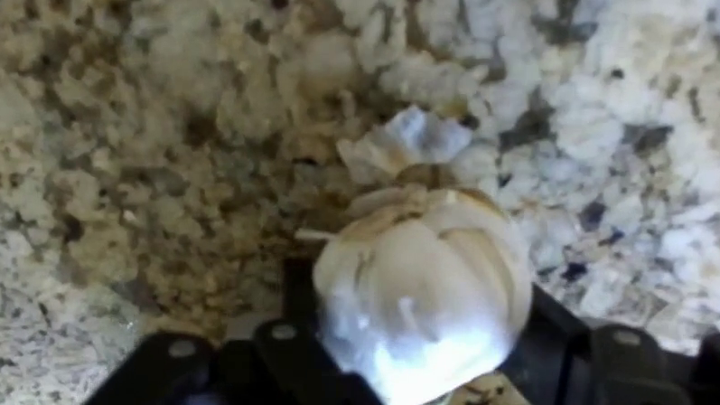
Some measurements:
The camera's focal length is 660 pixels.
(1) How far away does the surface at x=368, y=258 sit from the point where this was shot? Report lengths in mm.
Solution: It's 136 mm away.
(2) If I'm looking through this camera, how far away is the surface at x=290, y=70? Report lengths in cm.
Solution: The depth is 15.3 cm.
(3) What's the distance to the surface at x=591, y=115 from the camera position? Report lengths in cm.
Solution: The surface at x=591, y=115 sits about 15.5 cm away.
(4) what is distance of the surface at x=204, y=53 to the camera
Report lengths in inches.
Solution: I'd estimate 6.0 in.
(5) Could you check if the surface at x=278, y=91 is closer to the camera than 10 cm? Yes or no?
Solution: No
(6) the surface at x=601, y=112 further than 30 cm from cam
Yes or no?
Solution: No
